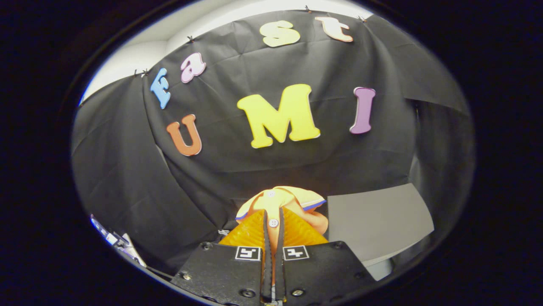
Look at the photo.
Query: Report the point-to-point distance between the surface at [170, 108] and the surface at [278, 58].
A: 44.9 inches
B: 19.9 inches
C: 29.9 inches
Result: C
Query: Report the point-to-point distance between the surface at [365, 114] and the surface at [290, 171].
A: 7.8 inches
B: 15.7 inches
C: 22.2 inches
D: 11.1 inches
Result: C
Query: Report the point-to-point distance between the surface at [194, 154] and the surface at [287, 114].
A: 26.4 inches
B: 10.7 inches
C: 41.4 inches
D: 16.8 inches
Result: A
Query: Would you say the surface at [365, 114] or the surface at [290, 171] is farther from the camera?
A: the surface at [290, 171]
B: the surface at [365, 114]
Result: A
